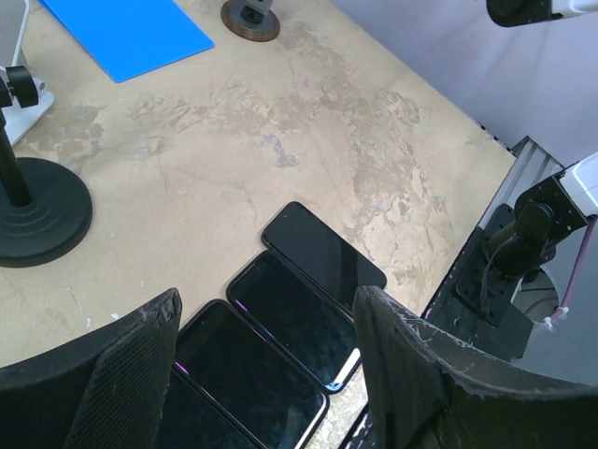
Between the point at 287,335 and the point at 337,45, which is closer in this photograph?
the point at 287,335

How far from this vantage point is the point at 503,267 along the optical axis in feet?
1.68

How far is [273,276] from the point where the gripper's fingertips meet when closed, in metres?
0.27

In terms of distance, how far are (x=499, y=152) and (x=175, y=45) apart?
54.1 centimetres

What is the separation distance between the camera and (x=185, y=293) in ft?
1.28

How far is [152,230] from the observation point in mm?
409

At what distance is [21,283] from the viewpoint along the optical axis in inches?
13.57

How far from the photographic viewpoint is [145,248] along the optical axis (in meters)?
0.40

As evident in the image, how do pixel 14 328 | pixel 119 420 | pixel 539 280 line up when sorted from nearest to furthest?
pixel 119 420, pixel 14 328, pixel 539 280

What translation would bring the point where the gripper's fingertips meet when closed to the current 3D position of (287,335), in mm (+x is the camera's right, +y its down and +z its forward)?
(-3, 82, 244)

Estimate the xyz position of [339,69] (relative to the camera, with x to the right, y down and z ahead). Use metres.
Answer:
(0.065, -0.247, 0.643)

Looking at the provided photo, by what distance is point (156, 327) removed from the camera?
0.12m

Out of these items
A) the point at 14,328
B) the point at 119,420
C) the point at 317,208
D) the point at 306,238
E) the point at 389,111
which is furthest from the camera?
the point at 389,111

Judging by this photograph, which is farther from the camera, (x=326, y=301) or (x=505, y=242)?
(x=505, y=242)

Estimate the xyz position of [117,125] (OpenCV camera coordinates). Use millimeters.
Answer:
(-207, -112, 455)

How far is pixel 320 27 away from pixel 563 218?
484 millimetres

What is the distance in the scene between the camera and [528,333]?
499 millimetres

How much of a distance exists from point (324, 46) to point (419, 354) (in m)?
0.66

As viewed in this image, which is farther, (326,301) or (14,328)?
(326,301)

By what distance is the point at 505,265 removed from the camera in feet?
1.66

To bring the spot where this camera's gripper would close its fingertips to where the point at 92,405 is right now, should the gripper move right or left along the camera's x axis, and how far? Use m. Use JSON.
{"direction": "left", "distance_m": 0.034}

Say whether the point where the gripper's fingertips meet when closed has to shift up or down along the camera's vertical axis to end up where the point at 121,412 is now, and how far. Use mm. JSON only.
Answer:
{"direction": "down", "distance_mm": 18}

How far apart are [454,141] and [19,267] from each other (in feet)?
2.00

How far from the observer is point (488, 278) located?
511mm

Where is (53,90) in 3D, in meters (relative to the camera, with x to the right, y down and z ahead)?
(-0.278, -0.151, 0.449)

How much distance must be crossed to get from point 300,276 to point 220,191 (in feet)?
0.44

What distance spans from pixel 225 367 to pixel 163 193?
196 mm
